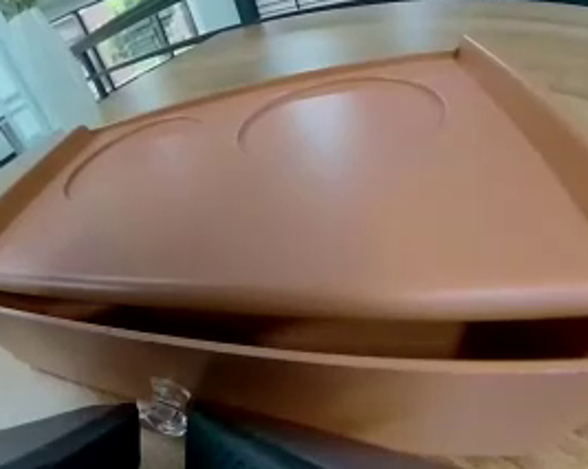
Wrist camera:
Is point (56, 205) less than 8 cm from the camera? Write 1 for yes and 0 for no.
0
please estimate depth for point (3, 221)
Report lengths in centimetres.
~11.5 cm
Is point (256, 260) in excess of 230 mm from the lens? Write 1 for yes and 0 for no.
0
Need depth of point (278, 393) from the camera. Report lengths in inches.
~3.7 in
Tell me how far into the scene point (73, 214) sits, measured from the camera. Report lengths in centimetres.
~11.6 cm
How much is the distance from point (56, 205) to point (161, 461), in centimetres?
~12.5 cm
